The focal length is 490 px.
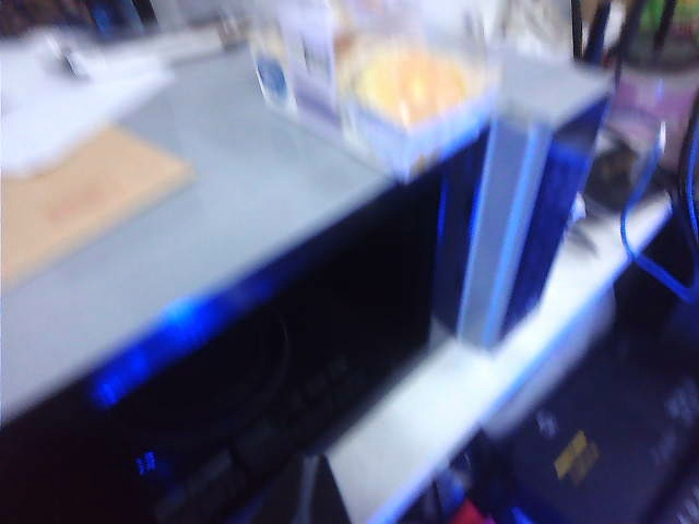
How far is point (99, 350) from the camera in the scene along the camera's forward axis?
187mm

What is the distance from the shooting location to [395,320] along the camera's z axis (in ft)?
1.45

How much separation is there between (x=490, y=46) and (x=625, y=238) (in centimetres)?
33.8

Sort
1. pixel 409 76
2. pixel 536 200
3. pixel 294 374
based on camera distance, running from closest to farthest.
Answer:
pixel 409 76
pixel 536 200
pixel 294 374

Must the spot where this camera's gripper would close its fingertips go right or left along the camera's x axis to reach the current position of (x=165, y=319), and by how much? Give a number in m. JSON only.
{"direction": "left", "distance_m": 0.068}

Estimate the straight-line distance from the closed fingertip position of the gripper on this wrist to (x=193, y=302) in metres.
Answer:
0.12

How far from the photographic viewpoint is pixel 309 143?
10.96 inches

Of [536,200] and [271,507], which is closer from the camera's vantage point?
[271,507]

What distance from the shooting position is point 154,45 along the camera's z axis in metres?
0.36

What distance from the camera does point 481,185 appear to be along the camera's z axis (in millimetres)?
343

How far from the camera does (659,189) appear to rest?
63.4 cm

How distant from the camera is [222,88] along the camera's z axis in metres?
0.33

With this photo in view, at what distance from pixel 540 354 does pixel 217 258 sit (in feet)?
1.23

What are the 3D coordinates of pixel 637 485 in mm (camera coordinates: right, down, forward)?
(349, 278, 624)

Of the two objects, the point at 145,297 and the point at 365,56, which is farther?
the point at 365,56

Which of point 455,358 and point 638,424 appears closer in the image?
point 455,358

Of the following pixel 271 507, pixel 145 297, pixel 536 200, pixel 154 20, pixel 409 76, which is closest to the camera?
pixel 271 507

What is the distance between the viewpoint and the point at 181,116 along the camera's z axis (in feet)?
0.99

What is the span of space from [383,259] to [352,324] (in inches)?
3.34

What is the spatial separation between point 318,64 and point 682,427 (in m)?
0.70

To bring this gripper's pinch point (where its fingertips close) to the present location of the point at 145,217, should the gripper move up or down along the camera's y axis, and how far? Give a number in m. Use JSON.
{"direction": "up", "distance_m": 0.060}

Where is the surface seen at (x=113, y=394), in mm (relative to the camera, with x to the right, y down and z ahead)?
(-98, 52, 199)

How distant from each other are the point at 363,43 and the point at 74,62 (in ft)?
0.74

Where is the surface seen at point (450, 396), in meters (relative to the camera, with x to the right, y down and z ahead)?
(0.083, 0.121, 0.449)

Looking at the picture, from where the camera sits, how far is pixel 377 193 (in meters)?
0.25

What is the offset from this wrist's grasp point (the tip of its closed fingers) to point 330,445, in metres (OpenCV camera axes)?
(-0.014, 0.111, 0.309)

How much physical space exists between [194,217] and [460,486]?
2.321 feet
